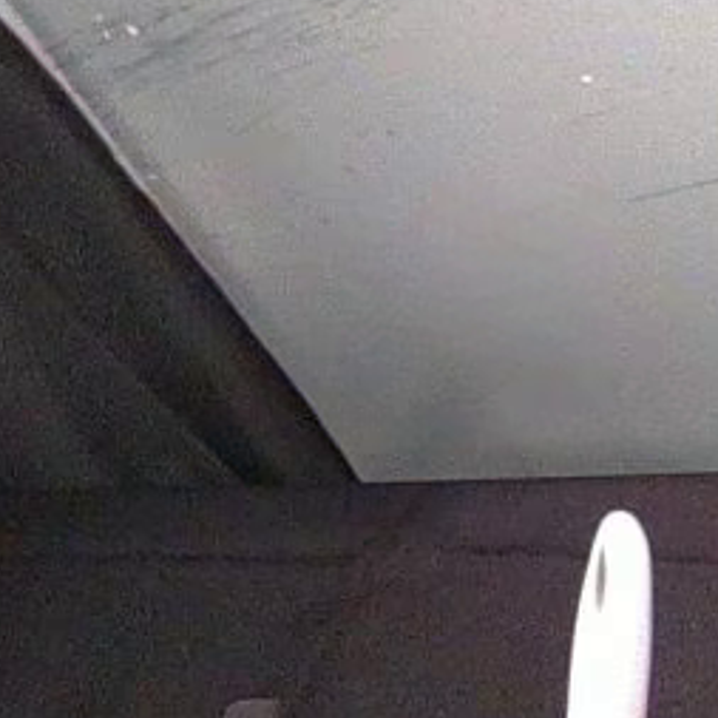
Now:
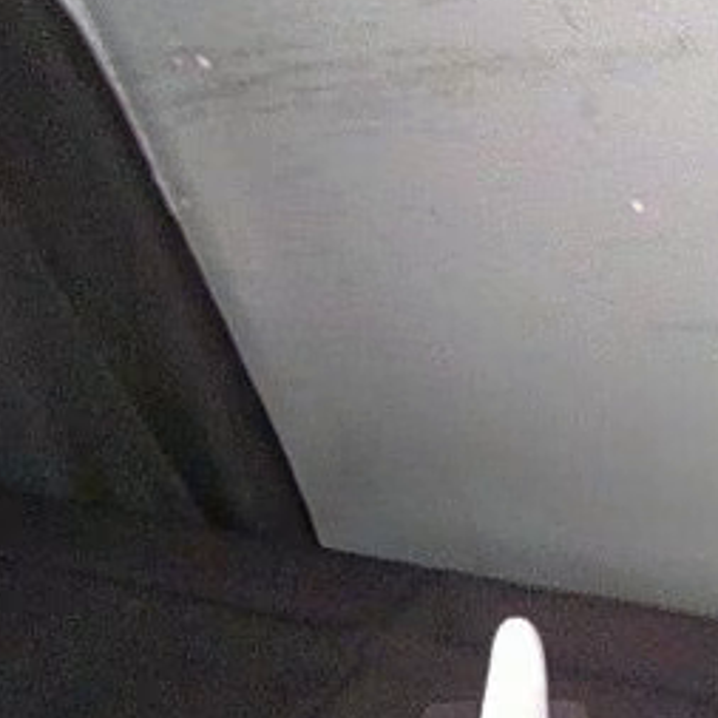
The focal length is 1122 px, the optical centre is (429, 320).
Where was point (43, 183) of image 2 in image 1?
[5, 184]
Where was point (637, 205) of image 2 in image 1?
[587, 78]
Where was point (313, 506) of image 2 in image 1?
[346, 448]
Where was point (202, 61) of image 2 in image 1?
[131, 29]
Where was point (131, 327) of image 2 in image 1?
[126, 310]
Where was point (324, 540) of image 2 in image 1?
[364, 478]
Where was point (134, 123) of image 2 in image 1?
[81, 106]
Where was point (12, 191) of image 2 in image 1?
out of view
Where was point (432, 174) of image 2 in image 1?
[379, 92]
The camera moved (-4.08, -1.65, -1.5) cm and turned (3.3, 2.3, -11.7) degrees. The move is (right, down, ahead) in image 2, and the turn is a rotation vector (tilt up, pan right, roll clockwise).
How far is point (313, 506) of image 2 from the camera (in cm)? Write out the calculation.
Same point in image 1: (346, 448)
Lens distortion: small
With the camera's turn undone = (346, 448) rotated by (-3.3, -2.3, 11.7) degrees = (269, 490)
Parallax in x = 269 - 313 = -44 px
Pixels from centre = 269 - 429 = -160 px
Depth = (focal length * move right - pixels from centre * move ahead) / parallax = (1122 * (-4.08) - (-160) * (-1.5)) / (-44) = (-4577.76 - 240) / (-44) = -4817.76 / (-44) = 109.5 cm
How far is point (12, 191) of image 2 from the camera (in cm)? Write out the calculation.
Same point in image 1: out of view, so can't triangulate
Depth: about 90.7 cm
